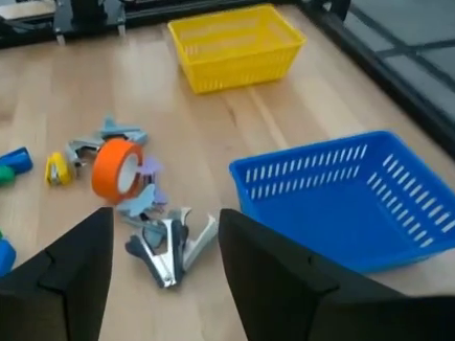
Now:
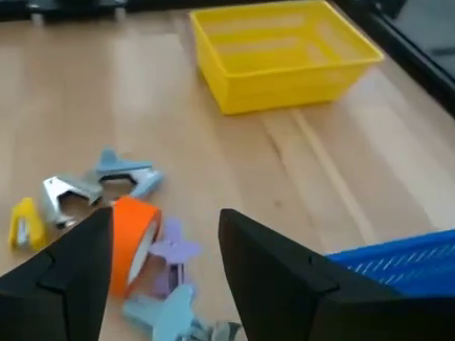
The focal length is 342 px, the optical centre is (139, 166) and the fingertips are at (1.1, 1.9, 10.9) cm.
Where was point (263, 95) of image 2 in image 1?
[221, 77]
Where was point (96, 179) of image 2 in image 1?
[100, 136]
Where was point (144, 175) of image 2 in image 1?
[134, 135]
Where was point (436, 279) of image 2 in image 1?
[341, 182]
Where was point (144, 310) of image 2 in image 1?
[128, 202]
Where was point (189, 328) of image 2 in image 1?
[152, 205]
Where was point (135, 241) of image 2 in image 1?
[117, 161]
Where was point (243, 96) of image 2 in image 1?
[206, 78]
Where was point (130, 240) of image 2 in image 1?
[113, 161]
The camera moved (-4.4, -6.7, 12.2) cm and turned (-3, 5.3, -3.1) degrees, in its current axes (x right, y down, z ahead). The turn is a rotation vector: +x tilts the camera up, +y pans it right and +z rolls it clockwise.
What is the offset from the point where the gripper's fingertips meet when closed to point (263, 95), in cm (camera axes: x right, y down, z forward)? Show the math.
Same point in image 1: (221, 77)
Lens distortion: small
Corrected for the turn = (221, 77) rotated by (3, -5.3, 3.1) degrees = (194, 63)
Parallax in x = 194 - 263 = -69 px
Pixels from centre = 194 - 139 = 55 px
Depth = (focal length * move right - pixels from centre * move ahead) / parallax = (342 * (-4.4) - 55 * 12.2) / (-69) = (-1504.8 - 671) / (-69) = -2175.8 / (-69) = 31.5 cm
Right of the camera = (x - centre x) * depth / focal length = (263 - 139) * 31.5 / 342 = 11.4 cm
Down from the camera = (y - centre y) * depth / focal length = (95 - 166) * 31.5 / 342 = -6.5 cm
Offset = (right, down, depth) - fingertips = (11.4, -6.5, 31.5) - (1.1, 1.9, 10.9) = (10.3, -8.4, 20.6) cm
Between the fingers? no
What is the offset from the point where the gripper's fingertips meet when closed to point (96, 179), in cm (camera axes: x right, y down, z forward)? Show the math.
Same point in image 1: (100, 136)
Lens distortion: small
Corrected for the turn = (100, 136) rotated by (3, -5.3, 3.1) degrees = (69, 114)
Parallax in y = 114 - 179 = -65 px
Pixels from centre = 114 - 166 = -52 px
Depth = (focal length * move down - pixels from centre * move ahead) / parallax = (342 * (-6.7) - (-52) * 12.2) / (-65) = (-2291.4 - (-634.4)) / (-65) = -1657 / (-65) = 25.5 cm
Right of the camera = (x - centre x) * depth / focal length = (96 - 139) * 25.5 / 342 = -3.2 cm
Down from the camera = (y - centre y) * depth / focal length = (179 - 166) * 25.5 / 342 = 1.0 cm
Offset = (right, down, depth) - fingertips = (-3.2, 1.0, 25.5) - (1.1, 1.9, 10.9) = (-4.3, -0.9, 14.6) cm
Between the fingers? no
